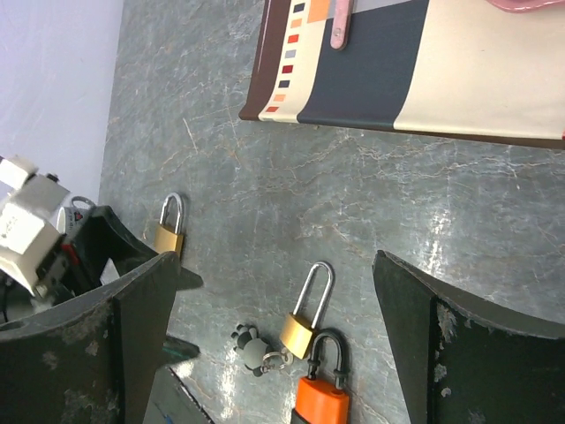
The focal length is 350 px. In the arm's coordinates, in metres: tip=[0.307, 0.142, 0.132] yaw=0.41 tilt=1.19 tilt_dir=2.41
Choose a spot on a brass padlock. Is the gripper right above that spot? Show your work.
Brass padlock: at (297, 335)
Going straight down, the gripper lands at: (406, 260)
Error right in the picture ≈ -0.094 m
Error up in the picture ≈ -0.061 m
Picture right, in the arm's axes = (cos(yaw), sin(yaw)) = (cos(0.41), sin(0.41)) = (0.917, 0.399)
Picture up, in the arm's axes = (-sin(yaw), cos(yaw)) = (-0.399, 0.917)
Move = error right · picture right + error up · picture up = -0.094 · (0.917, 0.399) + (-0.061) · (-0.399, 0.917) = (-0.062, -0.093) m
Goal = tip + move = (0.307, 0.142) + (-0.062, -0.093) = (0.245, 0.049) m
Length of the move = √((-0.062)² + (-0.093)²) = 0.112 m
Lined up (within 0.02 m)? 0.112 ≥ 0.02, so no
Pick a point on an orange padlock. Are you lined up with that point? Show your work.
Orange padlock: at (322, 401)
Going straight down, the gripper lands at: (406, 260)
Error right in the picture ≈ -0.063 m
Error up in the picture ≈ -0.102 m
Picture right, in the arm's axes = (cos(yaw), sin(yaw)) = (cos(0.41), sin(0.41)) = (0.917, 0.399)
Picture up, in the arm's axes = (-sin(yaw), cos(yaw)) = (-0.399, 0.917)
Move = error right · picture right + error up · picture up = -0.063 · (0.917, 0.399) + (-0.102) · (-0.399, 0.917) = (-0.017, -0.119) m
Goal = tip + move = (0.307, 0.142) + (-0.017, -0.119) = (0.290, 0.023) m
Length of the move = √((-0.017)² + (-0.119)²) = 0.120 m
Lined up (within 0.02 m)? 0.120 ≥ 0.02, so no
